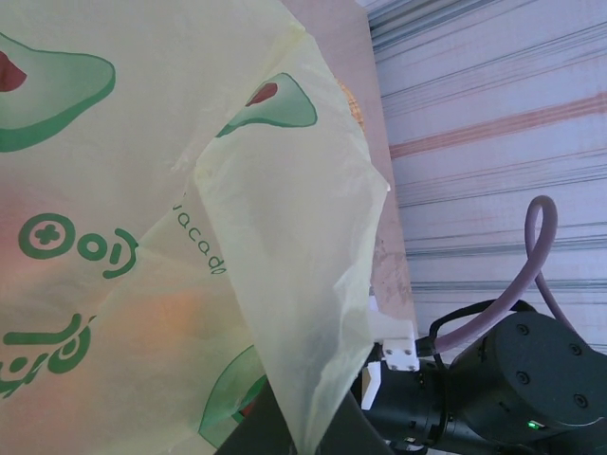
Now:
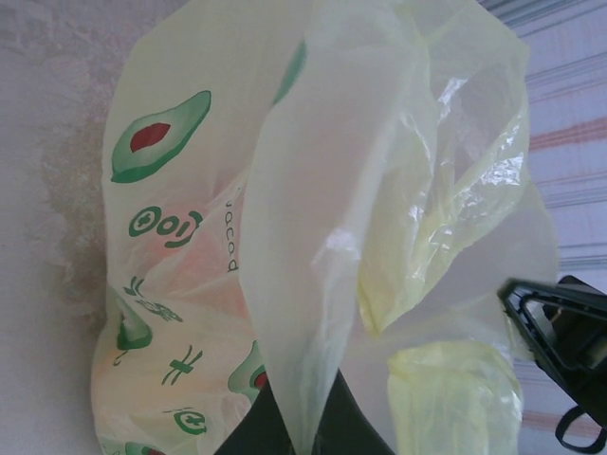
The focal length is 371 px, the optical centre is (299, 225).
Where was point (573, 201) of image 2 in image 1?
[595, 176]
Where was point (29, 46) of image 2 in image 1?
out of view
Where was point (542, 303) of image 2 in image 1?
moved
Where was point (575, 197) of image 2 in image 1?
[597, 171]
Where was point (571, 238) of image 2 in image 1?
[592, 215]
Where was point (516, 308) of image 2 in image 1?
moved
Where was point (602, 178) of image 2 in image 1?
out of view
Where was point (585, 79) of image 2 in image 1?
out of view
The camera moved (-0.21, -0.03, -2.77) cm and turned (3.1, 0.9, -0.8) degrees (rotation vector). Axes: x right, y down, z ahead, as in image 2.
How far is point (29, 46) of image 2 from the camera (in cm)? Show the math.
Match in image 1: out of view, so can't triangulate
Depth by eye ≈ 26.4 cm
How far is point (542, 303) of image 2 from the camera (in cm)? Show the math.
Match in image 1: it moved, so can't triangulate
Depth by eye ≈ 23.9 cm
